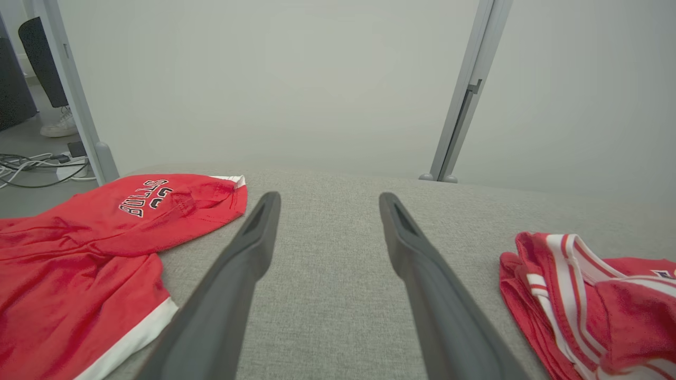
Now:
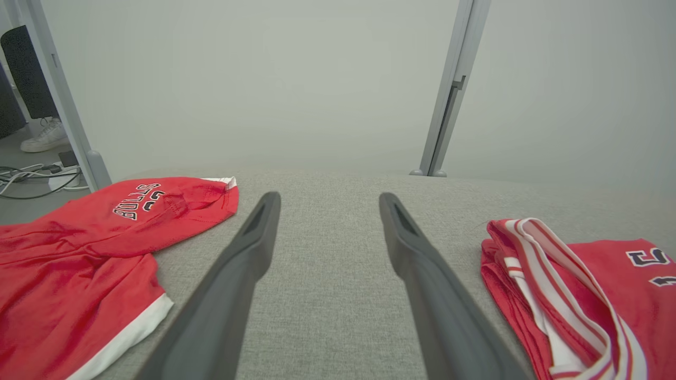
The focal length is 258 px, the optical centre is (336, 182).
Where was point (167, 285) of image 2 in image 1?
[172, 288]
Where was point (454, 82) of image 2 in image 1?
[469, 86]
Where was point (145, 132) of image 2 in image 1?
[154, 125]
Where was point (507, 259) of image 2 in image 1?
[530, 276]
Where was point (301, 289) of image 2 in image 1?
[311, 298]
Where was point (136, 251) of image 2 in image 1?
[141, 250]
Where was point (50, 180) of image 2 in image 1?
[58, 170]
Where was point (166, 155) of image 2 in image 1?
[174, 150]
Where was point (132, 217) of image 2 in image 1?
[138, 214]
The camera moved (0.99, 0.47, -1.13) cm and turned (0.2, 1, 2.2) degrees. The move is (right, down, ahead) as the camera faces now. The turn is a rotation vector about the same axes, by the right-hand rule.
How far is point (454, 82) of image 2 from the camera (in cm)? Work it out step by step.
Same point in image 1: (469, 86)
Lens distortion: small
With the camera's turn undone = (469, 86) rotated by (-0.2, -1, -2.2) degrees = (459, 83)
Parallax in x = 459 - 454 = 5 px, too small to triangulate
Depth ≈ 63.9 cm
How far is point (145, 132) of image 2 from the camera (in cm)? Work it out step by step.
Same point in image 1: (154, 125)
Lens distortion: small
With the camera's turn undone = (154, 125) rotated by (-0.2, -1, -2.2) degrees = (145, 132)
Parallax in x = 145 - 145 = 0 px, too small to triangulate
Depth ≈ 71.9 cm
